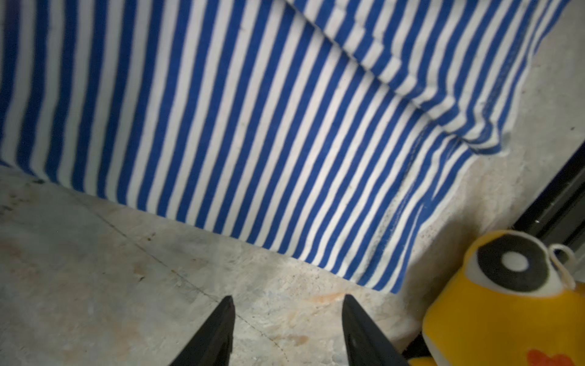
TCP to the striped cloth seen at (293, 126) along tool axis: 4.5 centimetres
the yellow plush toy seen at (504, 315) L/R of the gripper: Right
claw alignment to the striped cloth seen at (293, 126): 0.3 centimetres to the right; 6.6 centimetres up
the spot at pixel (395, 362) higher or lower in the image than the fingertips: Lower
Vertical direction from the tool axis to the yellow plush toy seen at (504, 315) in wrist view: Down
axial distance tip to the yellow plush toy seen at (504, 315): 1.0 centimetres
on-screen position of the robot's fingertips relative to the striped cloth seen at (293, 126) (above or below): Below
